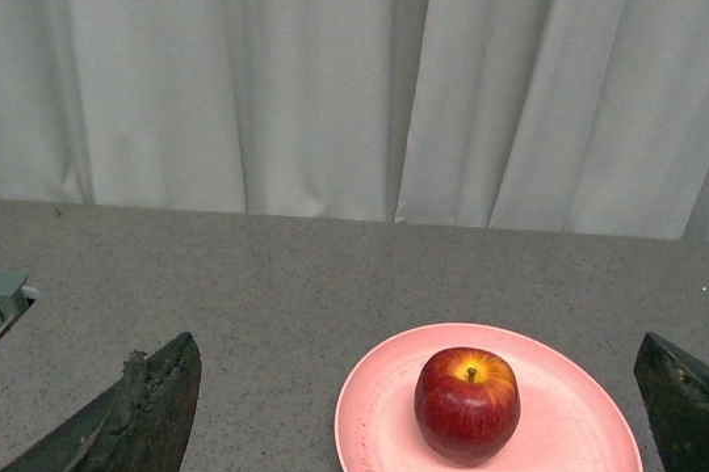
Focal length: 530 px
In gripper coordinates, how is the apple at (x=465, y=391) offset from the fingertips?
Right 6.0 cm, down 19.5 cm, forward 18.5 cm.
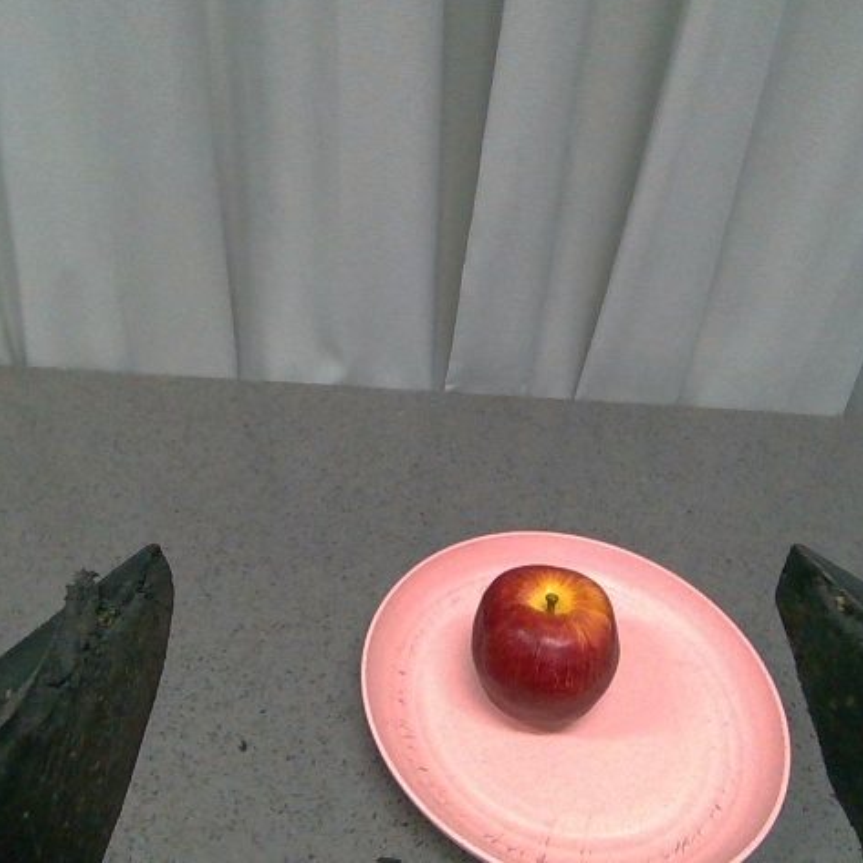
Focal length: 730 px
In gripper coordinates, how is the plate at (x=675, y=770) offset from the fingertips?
Right 13.3 cm, down 27.1 cm, forward 15.9 cm.
